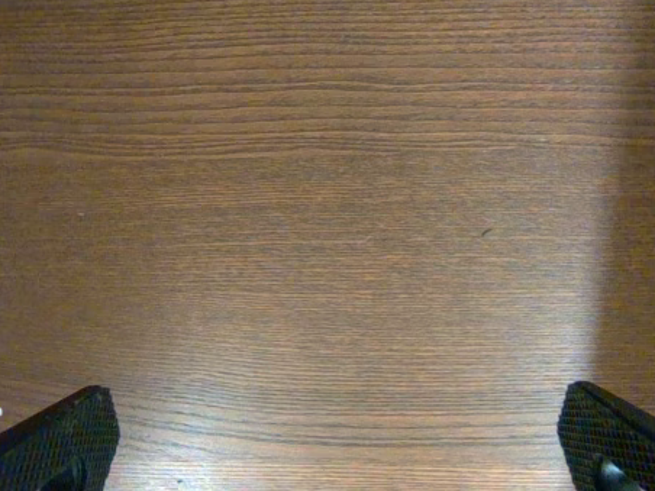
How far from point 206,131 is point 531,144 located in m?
0.159

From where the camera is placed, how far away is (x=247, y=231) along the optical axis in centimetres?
24.5

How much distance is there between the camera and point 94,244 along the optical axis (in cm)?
25.6

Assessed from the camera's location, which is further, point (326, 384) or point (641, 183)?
point (326, 384)

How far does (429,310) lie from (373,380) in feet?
0.163

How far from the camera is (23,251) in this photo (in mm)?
261

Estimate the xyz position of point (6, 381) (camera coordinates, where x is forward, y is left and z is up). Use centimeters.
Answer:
(28.0, 18.8, -8.0)

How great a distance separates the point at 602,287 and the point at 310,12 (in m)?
0.197

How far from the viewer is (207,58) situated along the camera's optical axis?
22.9cm

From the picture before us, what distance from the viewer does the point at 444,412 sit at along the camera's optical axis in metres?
0.255

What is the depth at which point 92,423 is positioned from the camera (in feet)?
0.290

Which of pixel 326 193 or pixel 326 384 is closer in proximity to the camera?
pixel 326 193

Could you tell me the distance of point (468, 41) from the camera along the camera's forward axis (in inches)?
8.46

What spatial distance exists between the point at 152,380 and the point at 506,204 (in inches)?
8.44

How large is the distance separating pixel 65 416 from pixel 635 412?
9.5 cm

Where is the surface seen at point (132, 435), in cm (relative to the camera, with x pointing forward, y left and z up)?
(27.9, 11.4, -11.1)

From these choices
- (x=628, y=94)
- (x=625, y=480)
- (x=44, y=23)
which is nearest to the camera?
(x=625, y=480)

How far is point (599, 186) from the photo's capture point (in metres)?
0.222

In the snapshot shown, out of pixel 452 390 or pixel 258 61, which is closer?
pixel 258 61

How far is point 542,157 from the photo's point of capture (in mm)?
222

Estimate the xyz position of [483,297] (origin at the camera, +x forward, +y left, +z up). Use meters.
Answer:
(0.240, -0.080, -0.027)

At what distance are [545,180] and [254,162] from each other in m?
0.143

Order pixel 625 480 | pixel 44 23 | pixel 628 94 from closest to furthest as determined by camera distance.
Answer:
pixel 625 480 → pixel 628 94 → pixel 44 23
